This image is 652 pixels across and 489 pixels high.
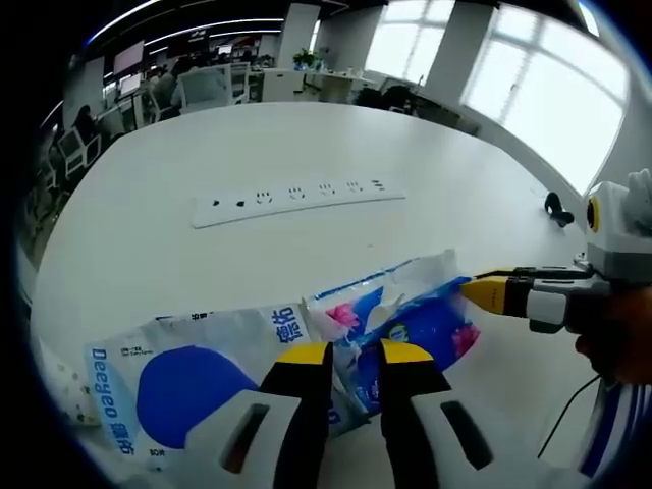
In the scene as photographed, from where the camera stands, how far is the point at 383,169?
1.185 feet

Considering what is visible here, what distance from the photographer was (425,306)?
6.28 inches

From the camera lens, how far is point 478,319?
19.9 cm

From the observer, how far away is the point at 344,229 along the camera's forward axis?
0.789 ft

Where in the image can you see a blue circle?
(182,383)

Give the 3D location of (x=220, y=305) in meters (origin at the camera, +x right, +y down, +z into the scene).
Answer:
(-0.105, 0.044, 0.153)

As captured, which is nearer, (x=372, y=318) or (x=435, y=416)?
(x=435, y=416)

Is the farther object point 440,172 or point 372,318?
point 440,172

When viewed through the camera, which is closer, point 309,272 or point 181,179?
point 309,272

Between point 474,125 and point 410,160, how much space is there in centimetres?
216.6

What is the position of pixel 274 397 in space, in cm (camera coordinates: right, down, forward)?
(-2.6, 5.2, 6.1)

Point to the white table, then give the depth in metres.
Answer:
(204,153), 0.298 metres

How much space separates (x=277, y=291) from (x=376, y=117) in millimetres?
697

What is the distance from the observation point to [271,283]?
0.18 meters

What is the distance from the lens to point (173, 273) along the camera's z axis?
0.514 feet

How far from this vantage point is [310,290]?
0.602 feet

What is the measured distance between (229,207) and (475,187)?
1.651ft

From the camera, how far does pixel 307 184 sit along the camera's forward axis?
0.28m

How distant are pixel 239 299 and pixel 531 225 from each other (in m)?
0.65
